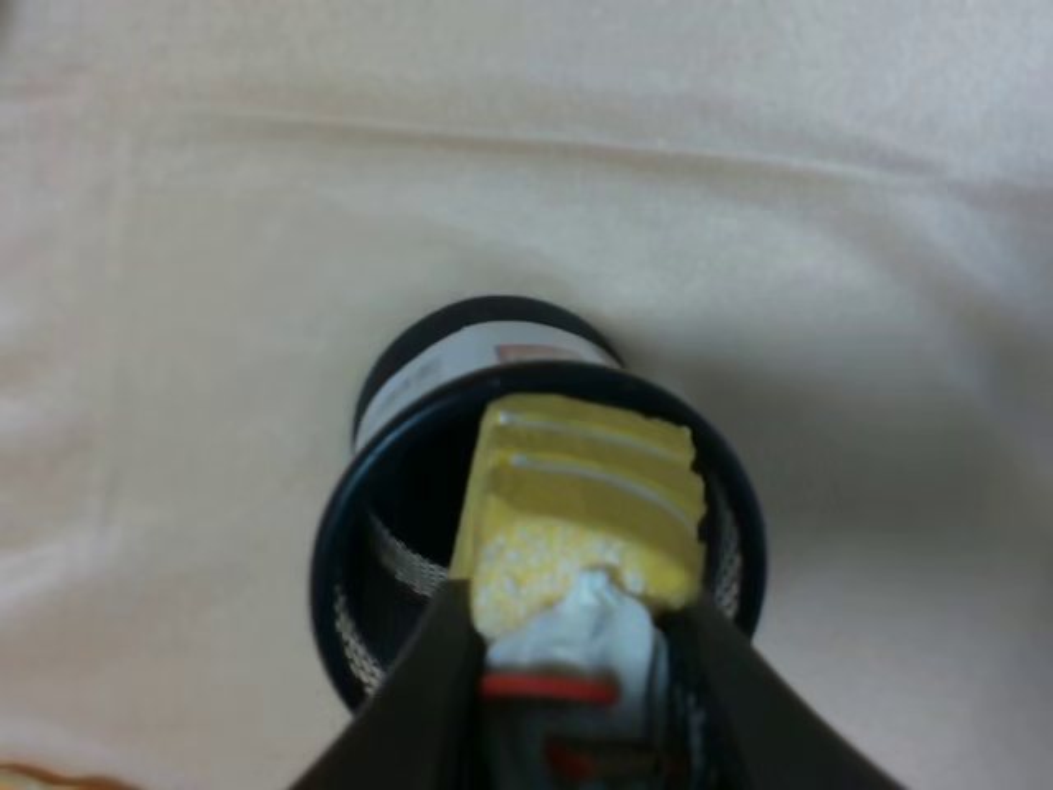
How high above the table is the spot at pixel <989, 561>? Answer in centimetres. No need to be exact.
0
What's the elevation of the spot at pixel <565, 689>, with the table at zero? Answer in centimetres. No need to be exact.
19
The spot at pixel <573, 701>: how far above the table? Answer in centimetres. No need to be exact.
19
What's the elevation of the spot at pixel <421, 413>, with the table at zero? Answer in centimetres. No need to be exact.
9
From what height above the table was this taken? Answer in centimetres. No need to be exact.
27
